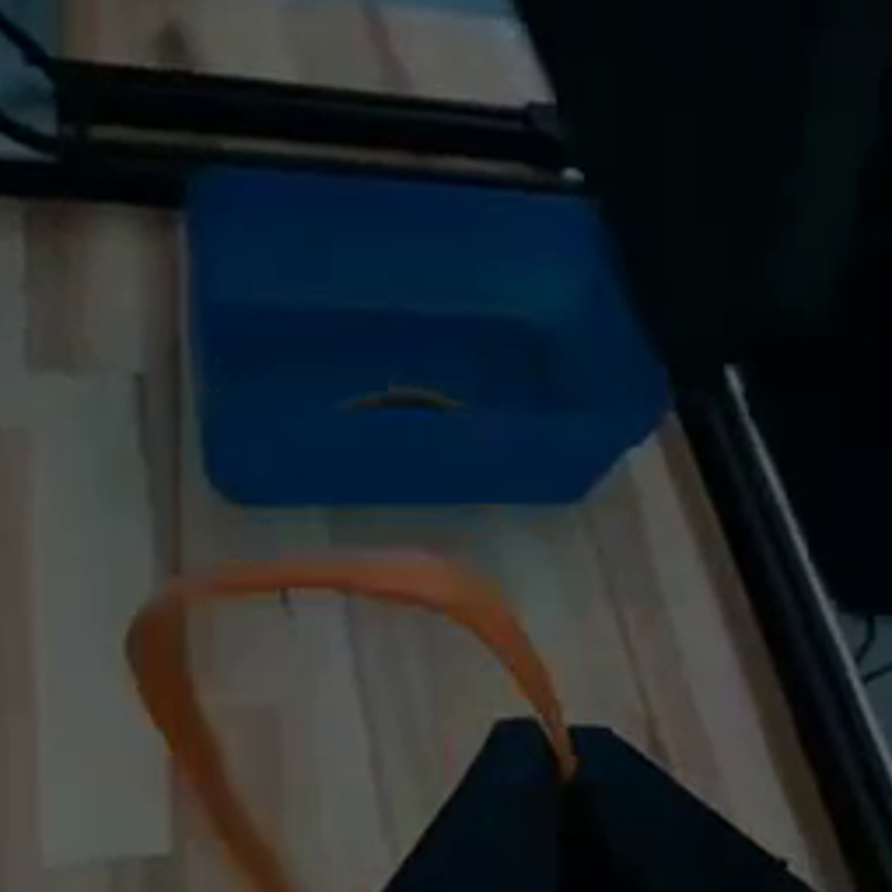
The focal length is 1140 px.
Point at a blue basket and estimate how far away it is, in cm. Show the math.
Position in the image: (425, 362)
Edge pixels: (428, 183), (428, 501)
Apparent size = 501 − 183 = 318 px
Physical size ≈ 13.9 cm
Distance = focal length × physical size / apparent size = 1140 × 13.9 / 318 = 49.8 cm
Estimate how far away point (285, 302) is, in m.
0.51
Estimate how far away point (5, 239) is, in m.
0.49
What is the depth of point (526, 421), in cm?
43.7
